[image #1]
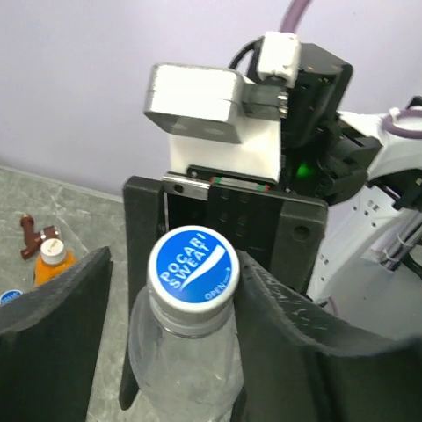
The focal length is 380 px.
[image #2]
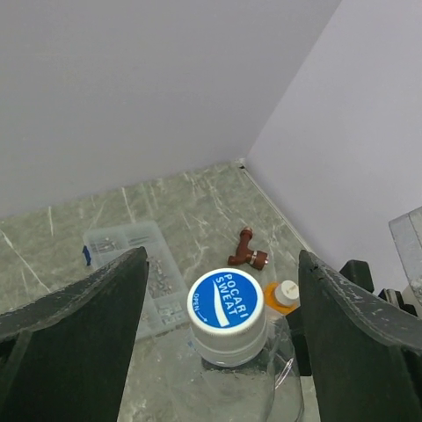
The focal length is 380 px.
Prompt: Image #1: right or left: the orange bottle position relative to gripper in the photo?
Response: Left.

